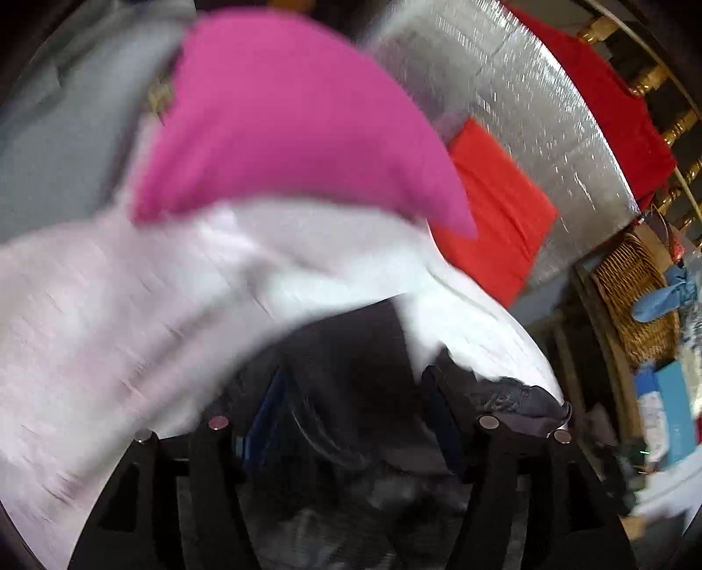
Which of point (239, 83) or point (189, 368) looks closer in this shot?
point (239, 83)

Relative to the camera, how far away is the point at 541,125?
0.476 metres

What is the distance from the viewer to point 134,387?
13.8cm

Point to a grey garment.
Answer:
[53,132]

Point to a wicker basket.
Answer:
(632, 285)

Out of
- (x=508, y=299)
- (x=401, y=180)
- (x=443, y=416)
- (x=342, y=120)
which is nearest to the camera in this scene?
(x=443, y=416)

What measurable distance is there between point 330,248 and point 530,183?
2.214 feet

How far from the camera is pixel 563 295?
87.9cm

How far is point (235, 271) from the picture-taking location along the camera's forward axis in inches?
9.73

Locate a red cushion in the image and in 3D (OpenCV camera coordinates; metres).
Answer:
(496,211), at (0.365, -0.224, 0.577)

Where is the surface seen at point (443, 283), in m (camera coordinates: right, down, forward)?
(0.160, -0.031, 0.445)

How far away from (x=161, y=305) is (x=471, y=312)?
47.6 centimetres

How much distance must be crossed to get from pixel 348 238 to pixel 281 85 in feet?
0.627

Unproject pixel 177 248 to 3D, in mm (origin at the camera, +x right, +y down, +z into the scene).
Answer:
(-172, -51, 223)

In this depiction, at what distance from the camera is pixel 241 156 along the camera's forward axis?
0.488 feet

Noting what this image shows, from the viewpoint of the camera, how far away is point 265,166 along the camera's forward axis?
16.2cm

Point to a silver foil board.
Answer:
(527, 88)

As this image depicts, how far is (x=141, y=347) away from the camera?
0.156 meters

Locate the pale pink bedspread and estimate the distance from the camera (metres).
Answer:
[132, 307], 0.167 metres

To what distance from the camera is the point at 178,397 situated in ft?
0.512

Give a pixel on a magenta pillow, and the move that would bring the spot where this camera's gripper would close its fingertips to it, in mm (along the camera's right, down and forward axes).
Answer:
(285, 119), offset (-44, -159, 19)

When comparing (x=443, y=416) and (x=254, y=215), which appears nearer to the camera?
(x=443, y=416)

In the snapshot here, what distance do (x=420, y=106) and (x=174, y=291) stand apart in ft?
2.309
